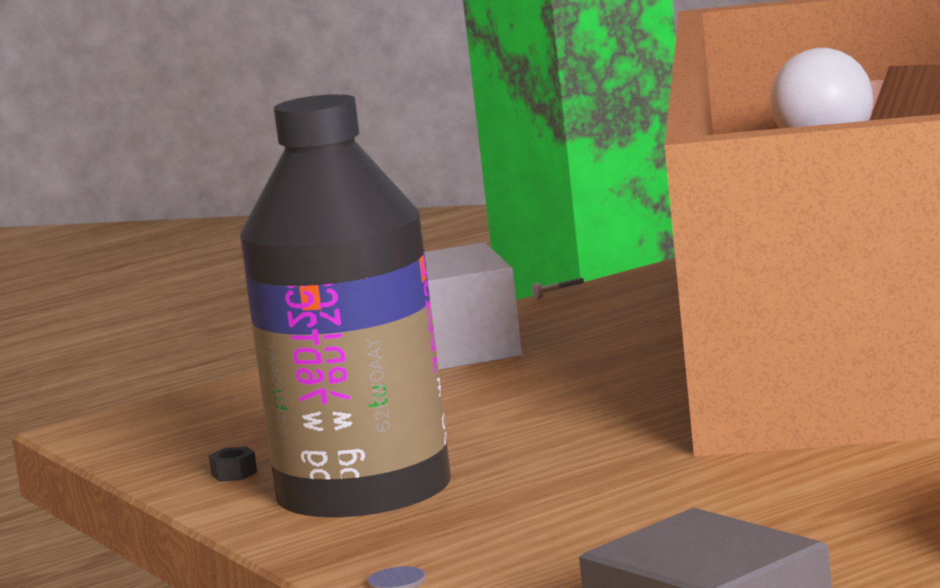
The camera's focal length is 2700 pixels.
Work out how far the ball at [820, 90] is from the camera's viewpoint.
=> 1114 mm
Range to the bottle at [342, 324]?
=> 975 mm
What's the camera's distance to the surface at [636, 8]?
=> 2460 mm
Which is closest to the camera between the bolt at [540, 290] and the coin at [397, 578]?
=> The coin
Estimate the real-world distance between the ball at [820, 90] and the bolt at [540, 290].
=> 201 mm
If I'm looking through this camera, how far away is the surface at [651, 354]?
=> 1153 mm
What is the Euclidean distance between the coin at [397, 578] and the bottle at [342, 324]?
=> 103 mm
